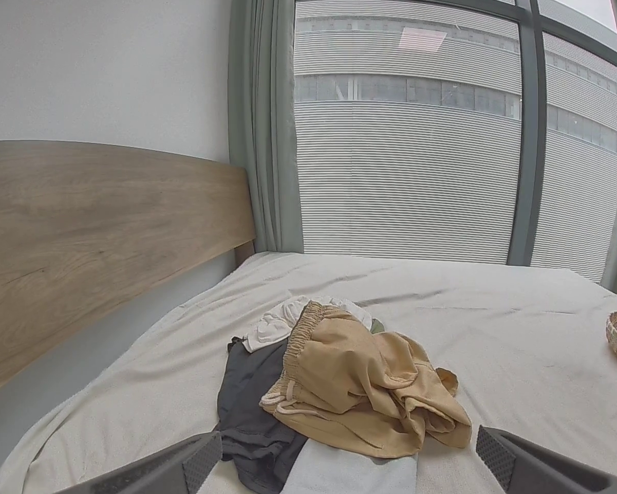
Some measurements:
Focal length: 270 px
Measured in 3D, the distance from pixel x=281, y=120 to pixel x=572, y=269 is 2.0 meters.
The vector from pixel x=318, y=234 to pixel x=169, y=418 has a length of 1.3 meters.
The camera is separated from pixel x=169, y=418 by 0.3 meters.
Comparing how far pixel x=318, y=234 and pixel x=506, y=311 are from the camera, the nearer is pixel x=506, y=311.
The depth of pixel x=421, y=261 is 1.3 meters.
